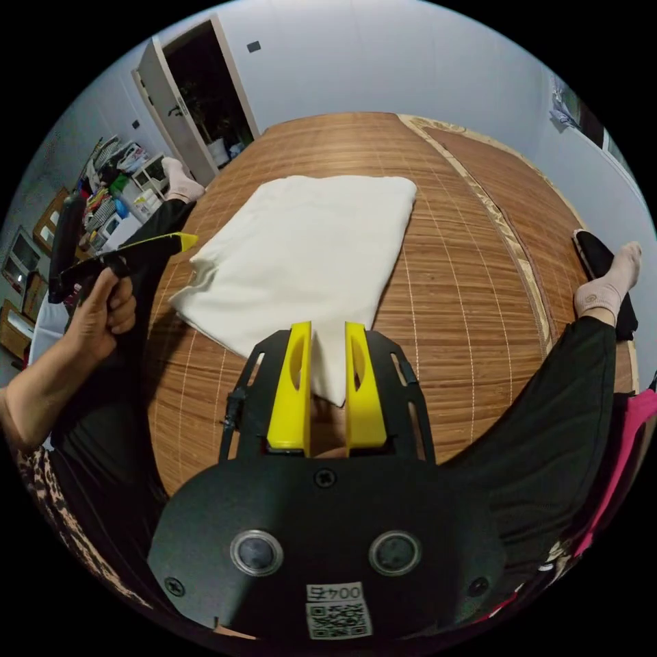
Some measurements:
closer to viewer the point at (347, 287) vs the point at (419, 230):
The point at (347, 287).
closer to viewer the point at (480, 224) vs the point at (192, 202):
The point at (480, 224).
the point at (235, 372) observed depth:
27 cm.
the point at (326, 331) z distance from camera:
25 cm.
